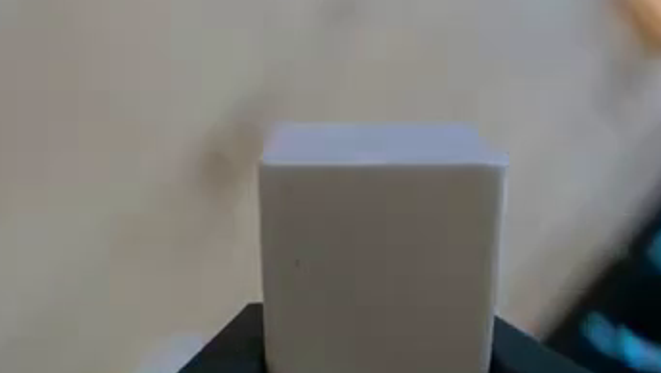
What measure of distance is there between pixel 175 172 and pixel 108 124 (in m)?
0.036

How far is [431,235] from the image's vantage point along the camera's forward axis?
0.245 feet

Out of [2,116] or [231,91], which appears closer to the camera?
[2,116]

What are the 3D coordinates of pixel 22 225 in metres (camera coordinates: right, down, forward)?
(-0.133, 0.017, 0.260)

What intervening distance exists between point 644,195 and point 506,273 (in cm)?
11.4

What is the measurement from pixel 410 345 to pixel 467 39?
0.276 metres

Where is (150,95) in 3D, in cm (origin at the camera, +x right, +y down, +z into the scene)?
(-7.9, -3.9, 27.0)

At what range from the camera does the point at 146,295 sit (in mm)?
290

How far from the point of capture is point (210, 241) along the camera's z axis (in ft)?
0.976

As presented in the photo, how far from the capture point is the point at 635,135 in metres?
0.397

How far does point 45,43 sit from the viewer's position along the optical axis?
248 millimetres

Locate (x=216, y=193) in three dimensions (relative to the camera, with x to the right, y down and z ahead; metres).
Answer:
(-0.054, 0.003, 0.293)

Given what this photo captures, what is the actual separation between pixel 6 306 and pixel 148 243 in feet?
0.222

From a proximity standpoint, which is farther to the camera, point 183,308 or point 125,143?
point 183,308

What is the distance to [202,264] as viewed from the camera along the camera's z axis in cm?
29.9

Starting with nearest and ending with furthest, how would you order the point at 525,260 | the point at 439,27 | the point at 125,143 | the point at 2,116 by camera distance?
the point at 2,116
the point at 125,143
the point at 439,27
the point at 525,260

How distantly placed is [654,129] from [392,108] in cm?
19.0

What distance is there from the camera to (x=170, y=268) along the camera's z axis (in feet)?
0.958

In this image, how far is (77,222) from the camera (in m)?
0.269

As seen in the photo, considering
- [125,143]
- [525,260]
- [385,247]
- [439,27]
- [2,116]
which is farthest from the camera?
[525,260]

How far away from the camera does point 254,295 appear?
314 millimetres

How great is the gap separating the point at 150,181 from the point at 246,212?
4.9cm
